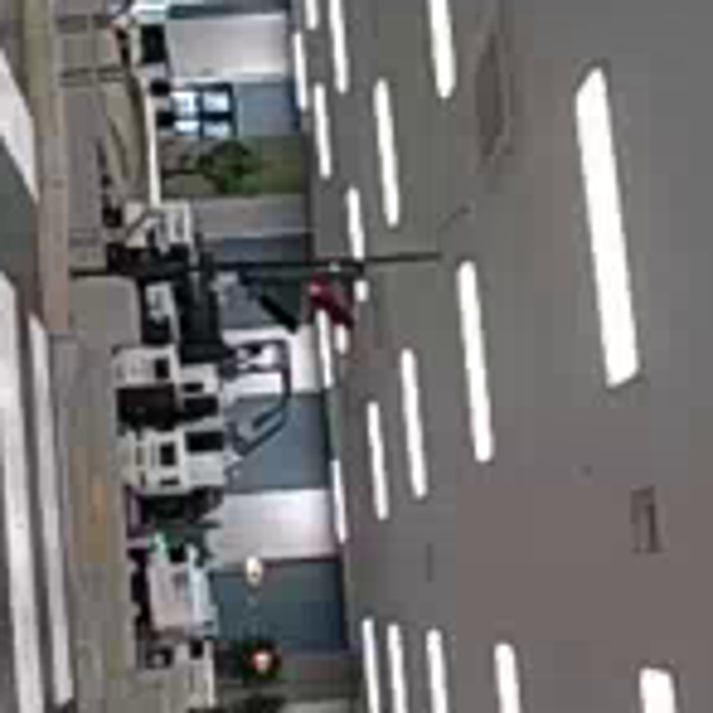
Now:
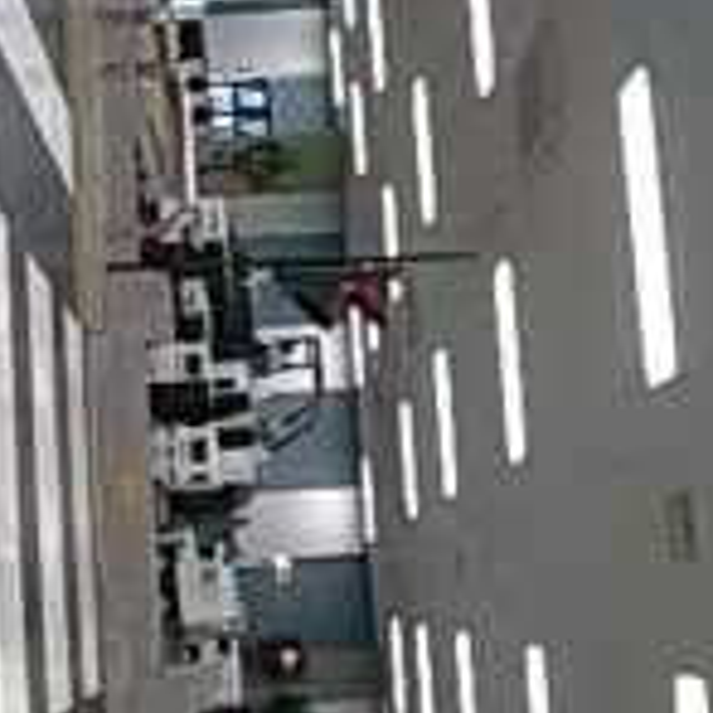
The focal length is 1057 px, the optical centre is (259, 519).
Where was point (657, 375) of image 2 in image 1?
[617, 375]
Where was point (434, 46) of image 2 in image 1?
[394, 47]
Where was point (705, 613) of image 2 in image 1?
[670, 609]
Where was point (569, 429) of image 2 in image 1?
[535, 429]
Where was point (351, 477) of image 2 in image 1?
[321, 479]
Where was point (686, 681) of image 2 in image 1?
[652, 676]
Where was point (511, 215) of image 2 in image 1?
[473, 216]
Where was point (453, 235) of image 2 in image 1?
[416, 236]
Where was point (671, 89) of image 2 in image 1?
[628, 90]
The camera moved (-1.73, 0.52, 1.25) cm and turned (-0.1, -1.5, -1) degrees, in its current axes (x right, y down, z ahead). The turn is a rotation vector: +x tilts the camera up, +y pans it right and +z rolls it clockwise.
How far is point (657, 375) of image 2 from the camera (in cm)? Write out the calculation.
In image 1: (617, 375)
Lens distortion: small
With the camera's turn undone = (617, 375) rotated by (0.1, 1.5, 1) degrees = (651, 378)
Parallax in x = 651 − 657 = -6 px, too small to triangulate
Depth by eye ≈ 421.5 cm
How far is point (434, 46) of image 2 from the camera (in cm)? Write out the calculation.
In image 1: (394, 47)
Lens distortion: small
With the camera's turn undone = (394, 47) rotated by (0.1, 1.5, 1) degrees = (431, 46)
Parallax in x = 431 − 434 = -3 px, too small to triangulate
Depth by eye ≈ 824.3 cm
